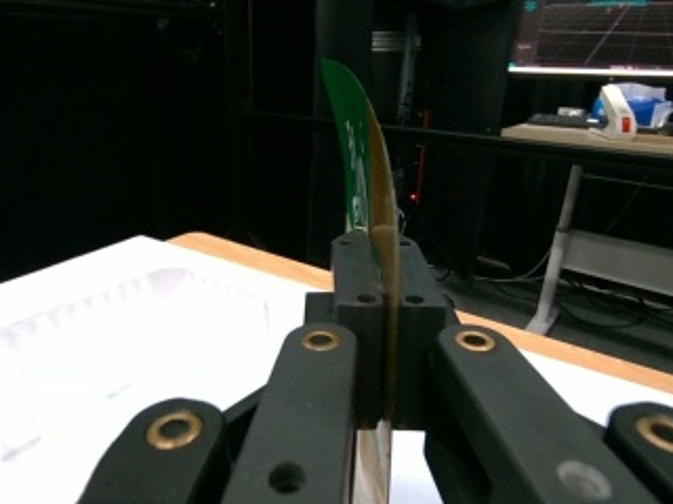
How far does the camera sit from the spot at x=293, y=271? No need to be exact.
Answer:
62 centimeters
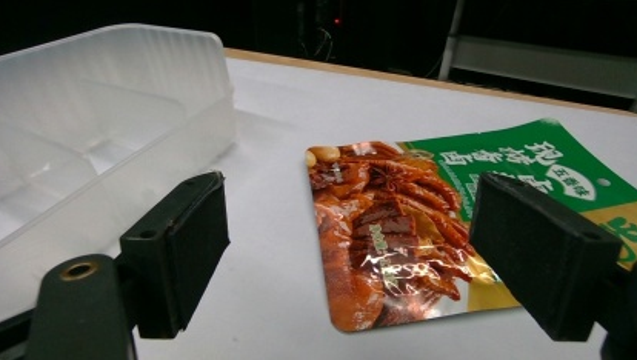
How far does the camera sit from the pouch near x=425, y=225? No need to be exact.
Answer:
21 centimeters
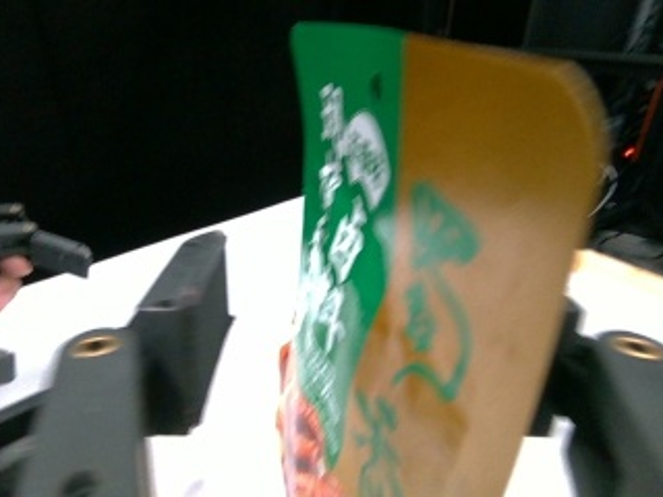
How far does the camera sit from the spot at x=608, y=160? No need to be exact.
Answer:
172 centimeters
